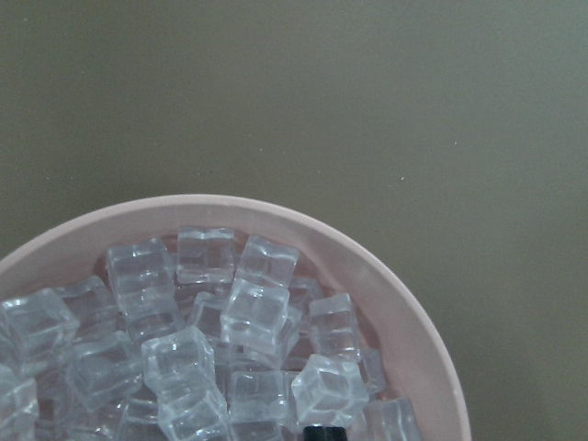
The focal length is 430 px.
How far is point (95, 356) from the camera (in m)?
0.173
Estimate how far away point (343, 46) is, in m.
0.259
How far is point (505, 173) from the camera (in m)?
0.270
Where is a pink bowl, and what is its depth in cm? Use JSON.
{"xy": [62, 256], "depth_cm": 16.0}
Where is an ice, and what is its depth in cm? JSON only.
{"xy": [103, 374], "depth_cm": 17.3}
